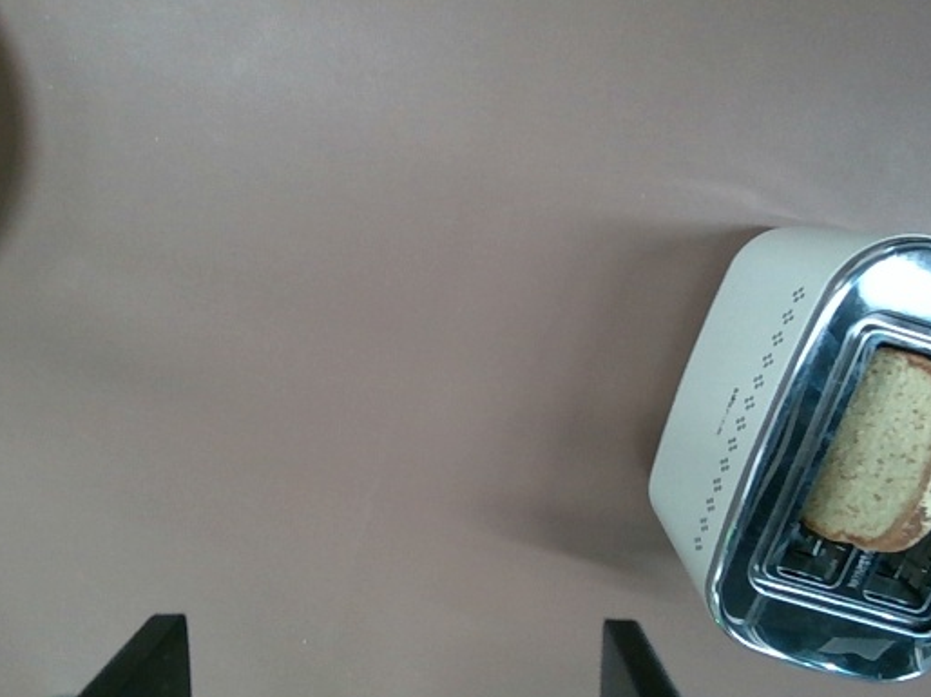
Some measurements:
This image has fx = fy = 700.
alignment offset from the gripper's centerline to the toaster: 207 mm to the right; 78 mm up
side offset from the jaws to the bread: 239 mm to the right
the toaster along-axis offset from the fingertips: 217 mm
